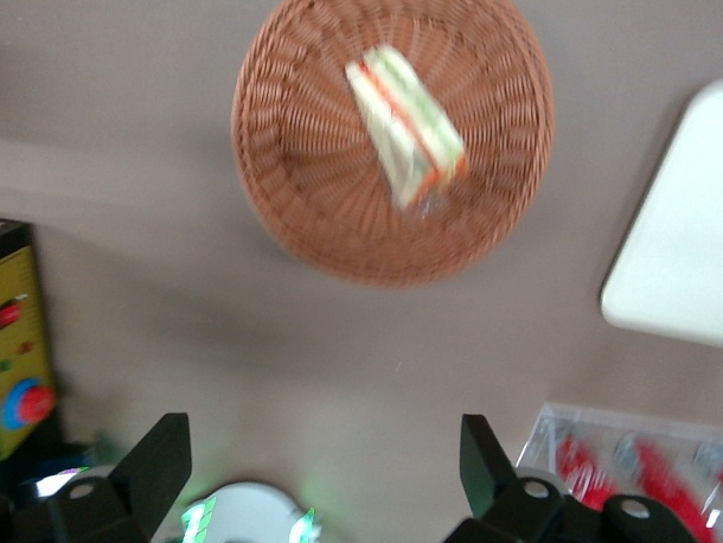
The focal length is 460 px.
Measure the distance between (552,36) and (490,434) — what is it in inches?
16.84

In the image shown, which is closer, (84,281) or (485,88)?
(485,88)

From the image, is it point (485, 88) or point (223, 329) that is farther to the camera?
point (223, 329)

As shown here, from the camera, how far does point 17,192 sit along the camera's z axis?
501mm

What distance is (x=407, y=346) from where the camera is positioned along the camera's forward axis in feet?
1.884

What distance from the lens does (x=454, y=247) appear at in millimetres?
479

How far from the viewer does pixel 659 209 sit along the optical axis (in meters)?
0.493

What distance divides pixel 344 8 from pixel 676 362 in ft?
1.862

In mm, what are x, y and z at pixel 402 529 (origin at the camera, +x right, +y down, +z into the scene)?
(64, 403, 713)

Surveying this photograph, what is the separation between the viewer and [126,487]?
0.112 metres

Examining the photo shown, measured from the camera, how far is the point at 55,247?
0.527 m

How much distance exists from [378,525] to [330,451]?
0.559ft

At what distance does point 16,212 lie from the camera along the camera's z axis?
51.0 cm

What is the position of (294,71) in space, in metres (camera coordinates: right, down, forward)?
(-0.064, -0.190, 0.437)

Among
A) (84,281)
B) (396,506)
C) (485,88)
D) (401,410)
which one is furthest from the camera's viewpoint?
(396,506)

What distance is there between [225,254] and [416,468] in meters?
0.407

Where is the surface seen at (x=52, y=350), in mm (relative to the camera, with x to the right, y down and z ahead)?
(-394, 101, 584)

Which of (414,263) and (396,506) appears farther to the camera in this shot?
(396,506)

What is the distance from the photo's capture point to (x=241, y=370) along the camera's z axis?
1.948 ft

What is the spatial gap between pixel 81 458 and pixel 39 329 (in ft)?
0.657

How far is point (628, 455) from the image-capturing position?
2.003 feet

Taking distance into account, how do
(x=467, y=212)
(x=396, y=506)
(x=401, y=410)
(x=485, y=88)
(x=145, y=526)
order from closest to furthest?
(x=145, y=526), (x=485, y=88), (x=467, y=212), (x=401, y=410), (x=396, y=506)

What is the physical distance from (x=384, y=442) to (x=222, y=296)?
30.2 centimetres
